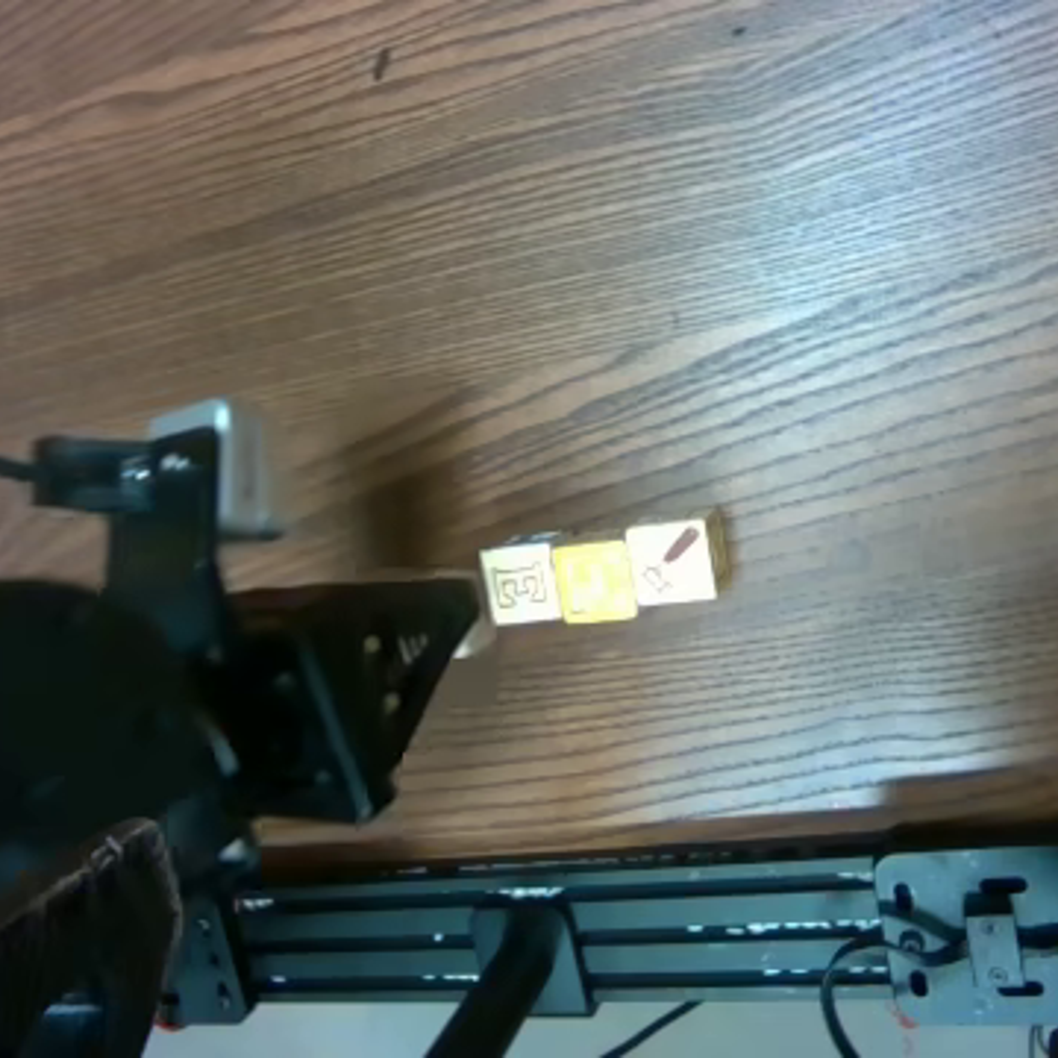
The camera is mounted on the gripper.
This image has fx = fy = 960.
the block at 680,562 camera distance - 34.9cm
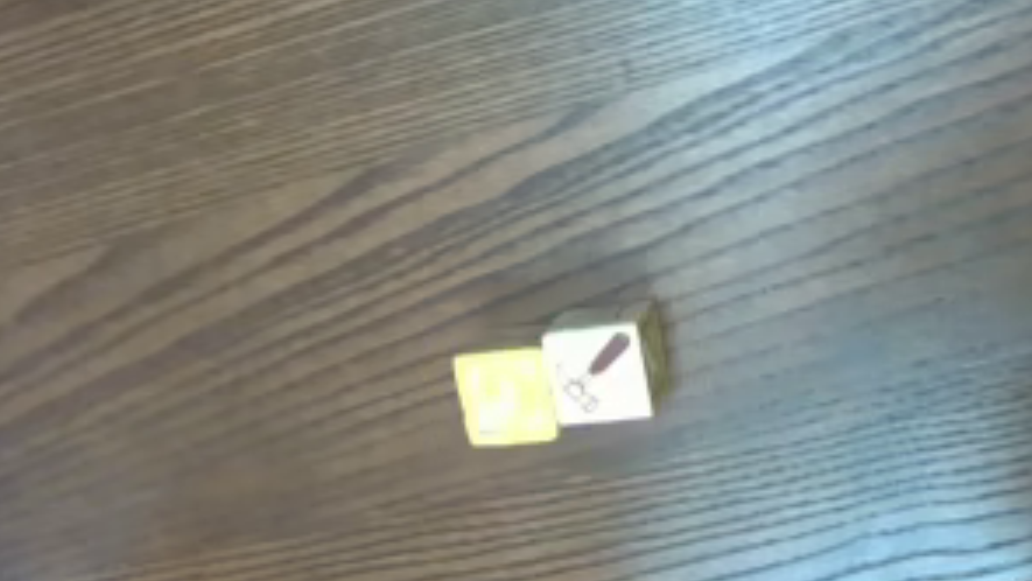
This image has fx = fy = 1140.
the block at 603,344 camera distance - 34.2cm
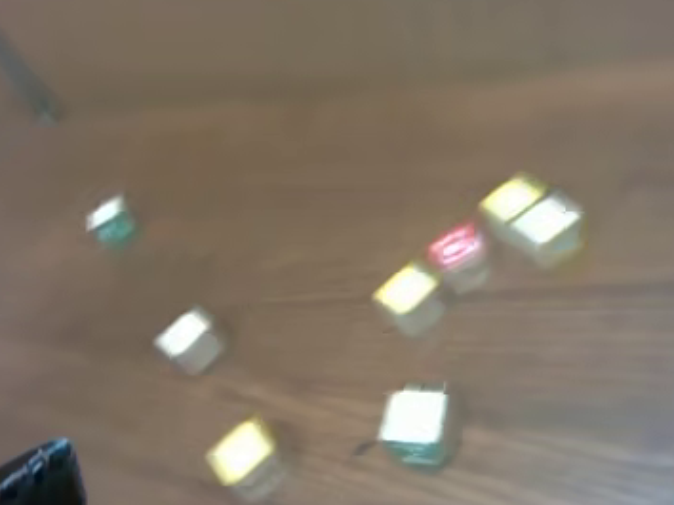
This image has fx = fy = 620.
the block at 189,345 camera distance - 45.1cm
